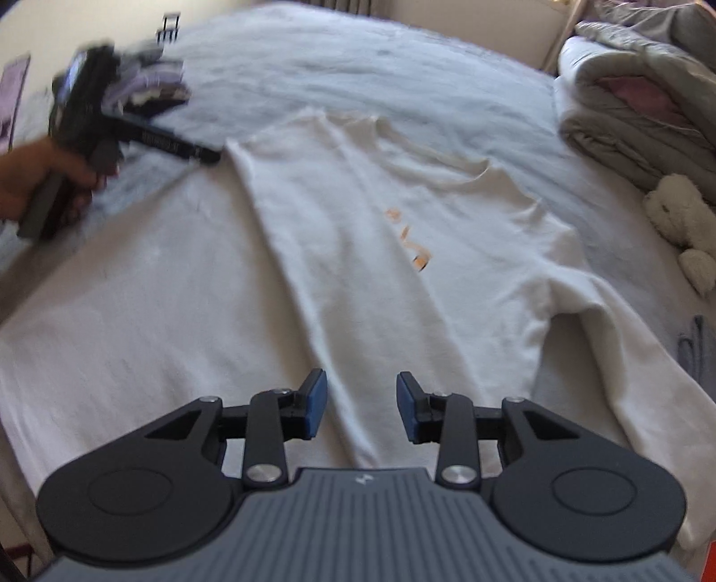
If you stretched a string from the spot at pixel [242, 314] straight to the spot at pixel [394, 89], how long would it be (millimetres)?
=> approx 487 millimetres
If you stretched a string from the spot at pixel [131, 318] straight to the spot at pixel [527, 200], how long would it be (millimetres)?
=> approx 367 millimetres
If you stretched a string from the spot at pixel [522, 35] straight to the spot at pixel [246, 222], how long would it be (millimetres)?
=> approx 2406 millimetres
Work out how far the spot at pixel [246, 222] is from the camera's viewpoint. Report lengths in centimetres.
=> The depth is 24.7 centimetres.
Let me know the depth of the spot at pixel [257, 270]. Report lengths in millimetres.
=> 221 millimetres, roughly.
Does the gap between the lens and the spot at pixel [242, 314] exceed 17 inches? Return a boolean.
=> false
